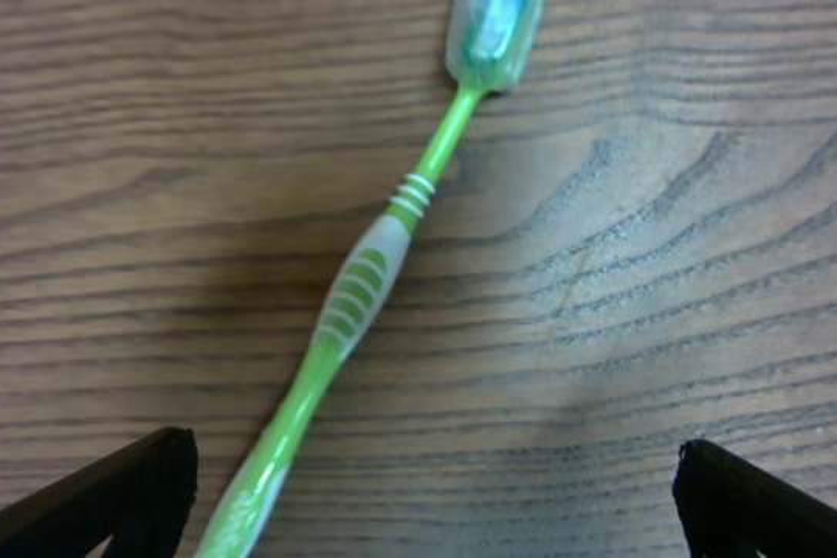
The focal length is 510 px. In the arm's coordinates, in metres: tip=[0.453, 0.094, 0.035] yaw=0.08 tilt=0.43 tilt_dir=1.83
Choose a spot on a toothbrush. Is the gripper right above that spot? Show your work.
Toothbrush: pixel (492, 24)
Spot straight below the gripper: (443, 398)
Error right in the image ≈ 0.012 m
Error up in the image ≈ 0.091 m
Image right, in the arm's axes = (cos(yaw), sin(yaw)) = (cos(0.08), sin(0.08)) = (0.997, 0.080)
Image up, in the arm's axes = (-sin(yaw), cos(yaw)) = (-0.080, 0.997)
Move = error right * image right + error up * image up = 0.012 * (0.997, 0.080) + 0.091 * (-0.080, 0.997) = (0.005, 0.092) m
Target = tip + move = (0.453, 0.094) + (0.005, 0.092) = (0.458, 0.186) m
Distance to move = sqrt(0.005^2 + 0.092^2) = 0.092 m
Lined up (within 0.02 m)? 0.092 >= 0.02, so no
